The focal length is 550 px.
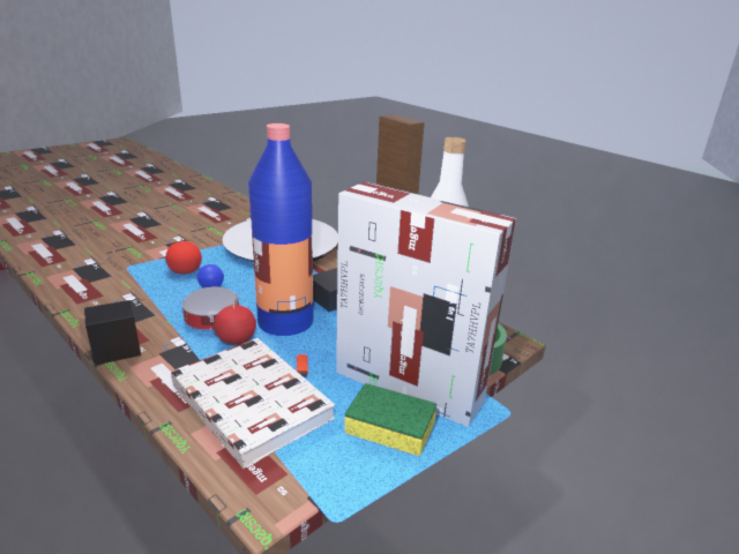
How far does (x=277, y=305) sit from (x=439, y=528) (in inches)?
33.43

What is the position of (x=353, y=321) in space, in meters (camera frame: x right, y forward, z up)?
(-0.020, 0.719, -0.058)

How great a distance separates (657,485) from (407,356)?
3.947 feet

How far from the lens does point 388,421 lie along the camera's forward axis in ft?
2.112

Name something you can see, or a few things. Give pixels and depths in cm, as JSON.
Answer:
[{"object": "sponge", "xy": [390, 418], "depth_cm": 64.9}, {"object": "box", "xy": [419, 296], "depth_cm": 64.6}, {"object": "block", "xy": [112, 331], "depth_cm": 76.3}, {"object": "can", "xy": [207, 306], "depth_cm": 85.5}]

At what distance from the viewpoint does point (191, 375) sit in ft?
2.379

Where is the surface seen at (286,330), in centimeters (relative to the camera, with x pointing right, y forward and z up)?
(-12.6, 84.9, -8.2)

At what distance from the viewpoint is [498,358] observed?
77.6 cm

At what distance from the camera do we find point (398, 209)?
615 millimetres

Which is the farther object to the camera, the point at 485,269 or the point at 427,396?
the point at 427,396

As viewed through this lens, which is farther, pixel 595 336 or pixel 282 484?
pixel 595 336

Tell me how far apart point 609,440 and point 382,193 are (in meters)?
1.360

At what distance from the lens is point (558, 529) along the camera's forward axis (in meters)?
1.359

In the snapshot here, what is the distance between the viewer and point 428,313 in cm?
64.9

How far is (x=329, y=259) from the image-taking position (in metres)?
1.099

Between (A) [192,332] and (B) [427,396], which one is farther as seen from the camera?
(A) [192,332]

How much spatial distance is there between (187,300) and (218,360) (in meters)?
0.158

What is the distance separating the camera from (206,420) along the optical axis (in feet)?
2.211
